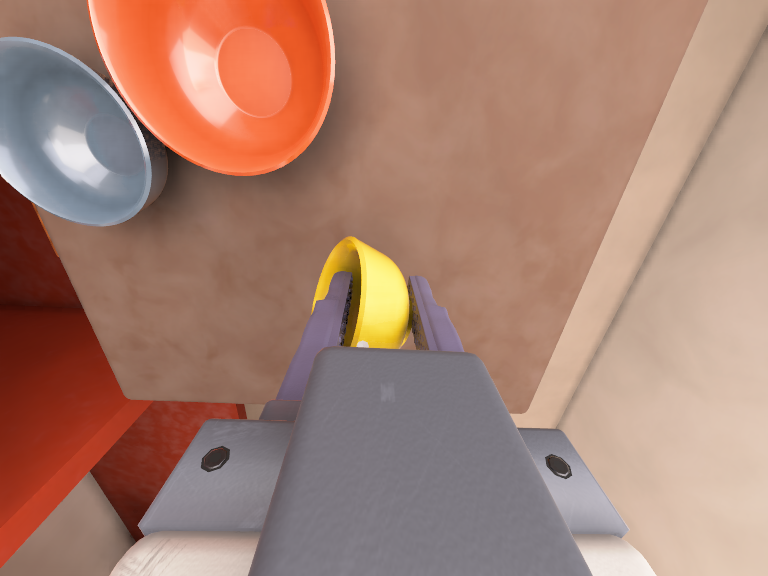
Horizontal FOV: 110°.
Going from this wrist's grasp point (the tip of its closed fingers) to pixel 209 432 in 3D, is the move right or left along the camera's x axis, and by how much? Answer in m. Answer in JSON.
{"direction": "left", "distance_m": 0.033}

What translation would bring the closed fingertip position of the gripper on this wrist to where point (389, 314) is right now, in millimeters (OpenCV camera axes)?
(5, 12, -55)

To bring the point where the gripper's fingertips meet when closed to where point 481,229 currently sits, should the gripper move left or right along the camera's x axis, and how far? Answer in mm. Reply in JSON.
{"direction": "right", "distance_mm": 88}

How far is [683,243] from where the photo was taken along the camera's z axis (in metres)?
0.982

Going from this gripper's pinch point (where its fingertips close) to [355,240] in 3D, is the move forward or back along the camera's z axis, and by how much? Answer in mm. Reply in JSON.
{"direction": "back", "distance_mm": 42}

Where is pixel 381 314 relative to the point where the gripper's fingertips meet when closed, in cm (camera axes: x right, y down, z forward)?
(0.2, 1.2, -5.8)

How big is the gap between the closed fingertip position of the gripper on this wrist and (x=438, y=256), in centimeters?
10.0

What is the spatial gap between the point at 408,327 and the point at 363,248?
0.048 meters

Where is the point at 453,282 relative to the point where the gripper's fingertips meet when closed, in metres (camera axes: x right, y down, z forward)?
(0.069, -0.004, 0.092)

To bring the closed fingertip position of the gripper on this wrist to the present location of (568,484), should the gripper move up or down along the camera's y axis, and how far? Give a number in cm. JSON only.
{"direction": "down", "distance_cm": 3.9}

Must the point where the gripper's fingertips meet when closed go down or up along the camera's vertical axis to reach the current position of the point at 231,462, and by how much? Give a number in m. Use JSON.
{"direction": "down", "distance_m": 0.034}

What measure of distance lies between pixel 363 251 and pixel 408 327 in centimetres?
4.8

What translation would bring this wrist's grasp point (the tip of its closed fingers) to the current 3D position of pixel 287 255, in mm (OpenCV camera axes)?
(-85, -28, 77)

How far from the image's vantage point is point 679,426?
37.82 inches

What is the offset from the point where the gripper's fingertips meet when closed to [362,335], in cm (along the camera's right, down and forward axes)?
(-0.6, 2.0, -6.3)

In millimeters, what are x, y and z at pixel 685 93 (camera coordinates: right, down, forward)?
(969, -625, 871)

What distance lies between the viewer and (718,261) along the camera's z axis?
880 mm

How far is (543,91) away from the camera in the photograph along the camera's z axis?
0.641 feet

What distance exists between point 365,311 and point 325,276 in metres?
0.068

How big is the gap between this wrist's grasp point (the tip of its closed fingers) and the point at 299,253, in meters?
0.110
